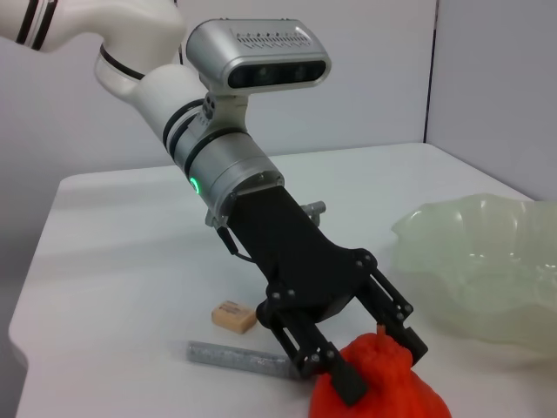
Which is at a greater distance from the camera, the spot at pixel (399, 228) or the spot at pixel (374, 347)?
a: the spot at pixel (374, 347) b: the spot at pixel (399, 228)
b
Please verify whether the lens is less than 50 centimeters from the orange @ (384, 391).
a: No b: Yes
b
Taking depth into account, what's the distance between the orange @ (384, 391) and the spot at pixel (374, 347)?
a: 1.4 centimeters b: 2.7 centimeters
b
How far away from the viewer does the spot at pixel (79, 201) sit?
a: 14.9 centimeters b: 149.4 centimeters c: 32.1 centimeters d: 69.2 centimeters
d
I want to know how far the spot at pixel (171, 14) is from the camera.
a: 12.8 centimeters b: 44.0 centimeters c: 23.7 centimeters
b
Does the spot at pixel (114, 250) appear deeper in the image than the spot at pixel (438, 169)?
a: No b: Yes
a
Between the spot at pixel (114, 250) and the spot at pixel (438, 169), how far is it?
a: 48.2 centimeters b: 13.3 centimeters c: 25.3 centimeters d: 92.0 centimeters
a
